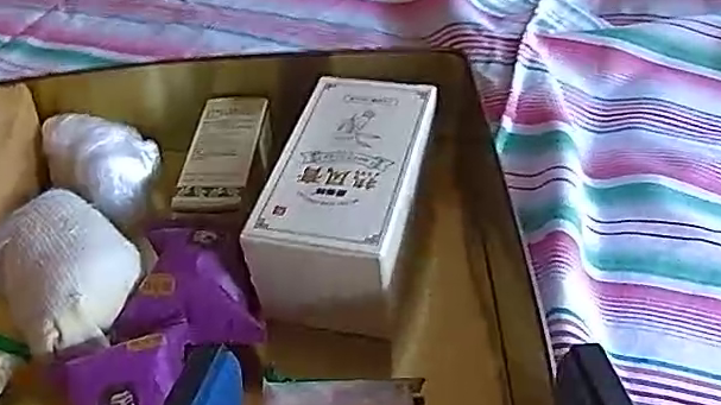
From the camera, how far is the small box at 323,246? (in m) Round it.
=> 0.25 meters
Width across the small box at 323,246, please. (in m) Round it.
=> 0.05 meters
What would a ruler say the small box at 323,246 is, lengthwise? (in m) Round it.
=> 0.10 meters
